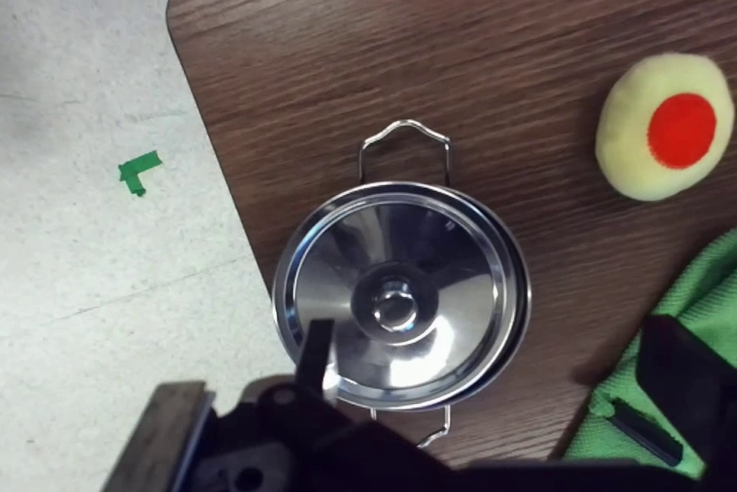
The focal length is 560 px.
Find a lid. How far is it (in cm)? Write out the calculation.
Location: (400, 266)
Edges: (334, 199), (465, 389)
Size in the image = √((465 - 334)² + (389 - 199)²) = 231 px
True size ≈ 9.1 cm
Distance from the camera = focal length × true size / size in the image = 560 × 9.1 / 231 = 22.1 cm
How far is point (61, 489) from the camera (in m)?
1.106
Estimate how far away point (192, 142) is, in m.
0.887
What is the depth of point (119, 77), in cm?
86.0
